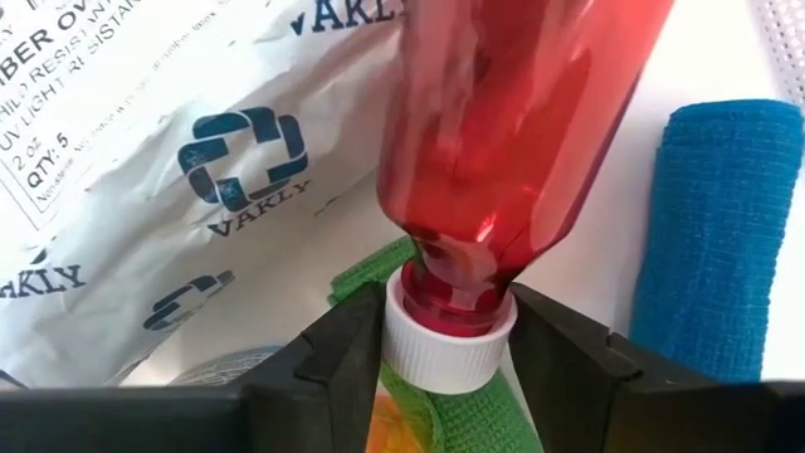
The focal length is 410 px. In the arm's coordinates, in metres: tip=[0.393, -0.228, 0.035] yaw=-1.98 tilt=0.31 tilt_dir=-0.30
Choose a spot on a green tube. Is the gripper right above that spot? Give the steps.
Green tube: pixel (433, 403)
Spot straight below the gripper: (446, 298)
Gap right in the picture ≈ -0.002 m
Gap up in the picture ≈ -0.030 m
Picture right, in the arm's axes = (cos(yaw), sin(yaw)) = (cos(-1.98), sin(-1.98)) = (-0.398, -0.917)
Picture up, in the arm's axes = (-sin(yaw), cos(yaw)) = (0.917, -0.398)
Move = gap right × picture right + gap up × picture up = -0.002 × (-0.398, -0.917) + (-0.030) × (0.917, -0.398) = (-0.027, 0.014) m
Target = tip + move = (0.393, -0.228) + (-0.027, 0.014) = (0.366, -0.214) m
Length of the move = √((-0.027)² + 0.014²) = 0.030 m
Lined up (within 0.02 m)? 0.030 ≥ 0.02, so no
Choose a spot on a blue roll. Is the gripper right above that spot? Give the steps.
Blue roll: pixel (717, 239)
Spot straight below the gripper: (446, 298)
Gap right in the picture ≈ 0.078 m
Gap up in the picture ≈ 0.016 m
Picture right, in the arm's axes = (cos(yaw), sin(yaw)) = (cos(-1.98), sin(-1.98)) = (-0.398, -0.917)
Picture up, in the arm's axes = (-sin(yaw), cos(yaw)) = (0.917, -0.398)
Move = gap right × picture right + gap up × picture up = 0.078 × (-0.398, -0.917) + 0.016 × (0.917, -0.398) = (-0.016, -0.078) m
Target = tip + move = (0.393, -0.228) + (-0.016, -0.078) = (0.377, -0.306) m
Length of the move = √((-0.016)² + (-0.078)²) = 0.080 m
Lined up (within 0.02 m)? 0.080 ≥ 0.02, so no
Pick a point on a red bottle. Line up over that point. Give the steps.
Red bottle: pixel (516, 139)
Spot straight below the gripper: (446, 298)
Gap right in the picture ≈ 0.008 m
Gap up in the picture ≈ 0.035 m
Picture right, in the arm's axes = (cos(yaw), sin(yaw)) = (cos(-1.98), sin(-1.98)) = (-0.398, -0.917)
Picture up, in the arm's axes = (-sin(yaw), cos(yaw)) = (0.917, -0.398)
Move = gap right × picture right + gap up × picture up = 0.008 × (-0.398, -0.917) + 0.035 × (0.917, -0.398) = (0.029, -0.021) m
Target = tip + move = (0.393, -0.228) + (0.029, -0.021) = (0.422, -0.249) m
Length of the move = √(0.029² + (-0.021)²) = 0.036 m
Lined up already (within 0.02 m)? 0.036 ≥ 0.02, so no
